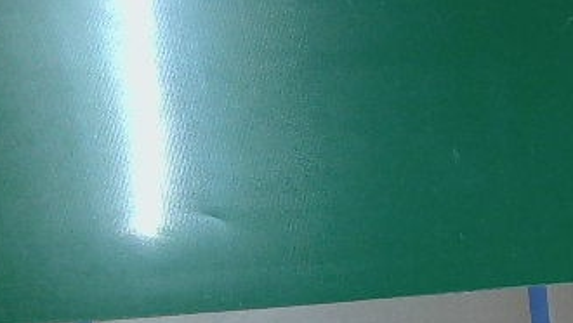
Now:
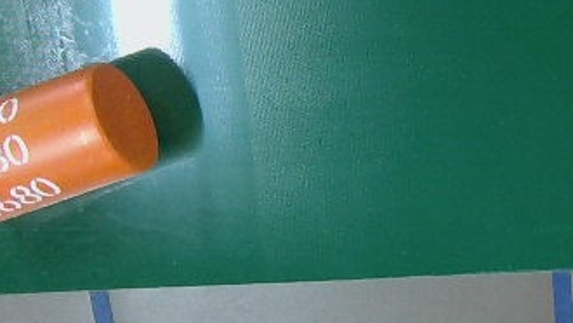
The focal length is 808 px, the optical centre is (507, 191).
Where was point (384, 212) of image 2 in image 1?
[353, 235]
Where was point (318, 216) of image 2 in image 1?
[289, 241]
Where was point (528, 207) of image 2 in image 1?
[495, 225]
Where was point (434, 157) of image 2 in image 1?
[401, 179]
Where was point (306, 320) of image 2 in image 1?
out of view
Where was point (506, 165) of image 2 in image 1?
[471, 185]
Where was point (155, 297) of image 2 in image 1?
out of view
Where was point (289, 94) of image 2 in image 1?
[255, 123]
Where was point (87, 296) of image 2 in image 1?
out of view
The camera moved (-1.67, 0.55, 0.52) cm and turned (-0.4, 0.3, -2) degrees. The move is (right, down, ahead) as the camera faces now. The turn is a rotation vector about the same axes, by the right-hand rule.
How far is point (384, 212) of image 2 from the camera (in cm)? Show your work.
In image 1: (353, 235)
Lens distortion: small
Without the rotation = (353, 235) rotated by (0.4, -0.3, 2) degrees = (347, 224)
Disparity in x = 347 − 384 = -37 px
Pixels from centre = 347 − 507 = -160 px
Depth = (focal length × move right − pixels from centre × move ahead) / disparity = (808 × (-1.67) − (-160) × 0.52) / (-37) = (-1349.36 − (-83.2)) / (-37) = -1266.16 / (-37) = 34.2 cm
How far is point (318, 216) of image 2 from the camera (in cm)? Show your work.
In image 1: (289, 241)
Lens distortion: small
Without the rotation = (289, 241) rotated by (0.4, -0.3, 2) degrees = (283, 228)
Disparity in x = 283 − 318 = -35 px
Pixels from centre = 283 − 507 = -224 px
Depth = (focal length × move right − pixels from centre × move ahead) / disparity = (808 × (-1.67) − (-224) × 0.52) / (-35) = (-1349.36 − (-116.48)) / (-35) = -1232.88 / (-35) = 35.2 cm
